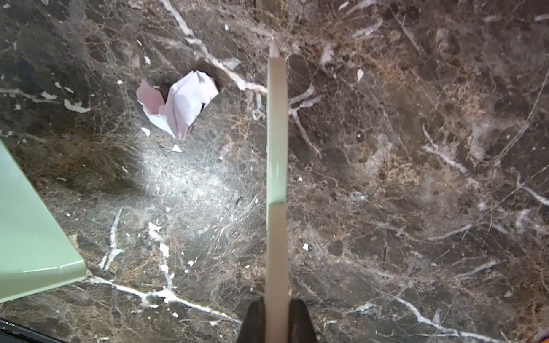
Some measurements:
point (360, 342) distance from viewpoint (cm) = 32.9
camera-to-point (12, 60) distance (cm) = 21.6
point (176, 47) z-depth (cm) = 21.5
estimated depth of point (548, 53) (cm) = 22.1
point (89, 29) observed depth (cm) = 20.9
